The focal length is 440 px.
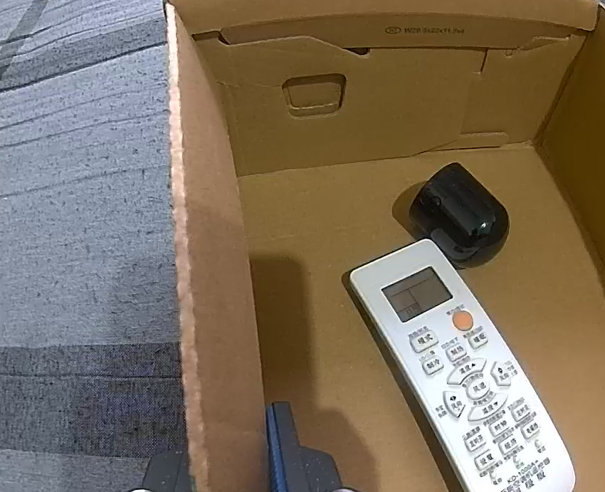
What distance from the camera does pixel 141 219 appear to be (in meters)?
0.228

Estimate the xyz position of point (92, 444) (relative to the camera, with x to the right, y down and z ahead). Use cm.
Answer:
(-9.2, 8.7, 16.4)

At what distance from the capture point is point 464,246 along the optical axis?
0.628ft

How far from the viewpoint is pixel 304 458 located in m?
0.091

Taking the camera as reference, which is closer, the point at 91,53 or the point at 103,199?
the point at 103,199

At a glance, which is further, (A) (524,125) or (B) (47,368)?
(A) (524,125)

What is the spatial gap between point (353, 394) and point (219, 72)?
0.152 meters

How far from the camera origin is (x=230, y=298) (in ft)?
0.360

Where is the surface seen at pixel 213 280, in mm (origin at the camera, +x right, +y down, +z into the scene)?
(-21, 8, 101)

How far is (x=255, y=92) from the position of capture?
0.197 m

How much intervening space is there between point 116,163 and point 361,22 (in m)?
0.167

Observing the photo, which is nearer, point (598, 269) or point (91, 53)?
point (598, 269)

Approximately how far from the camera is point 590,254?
0.722 ft

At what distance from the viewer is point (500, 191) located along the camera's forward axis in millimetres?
240

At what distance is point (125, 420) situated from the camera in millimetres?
171

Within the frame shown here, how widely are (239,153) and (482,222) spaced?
127 millimetres

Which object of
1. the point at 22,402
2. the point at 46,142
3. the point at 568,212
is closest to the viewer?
the point at 22,402

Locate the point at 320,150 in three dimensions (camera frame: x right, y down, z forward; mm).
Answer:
(11, -52, 236)

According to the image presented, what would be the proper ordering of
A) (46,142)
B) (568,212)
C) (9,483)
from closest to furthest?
(9,483), (568,212), (46,142)

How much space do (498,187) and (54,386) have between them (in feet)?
0.865

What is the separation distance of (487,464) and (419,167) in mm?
163

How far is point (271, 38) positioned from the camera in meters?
0.173

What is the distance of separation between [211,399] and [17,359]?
0.542 feet
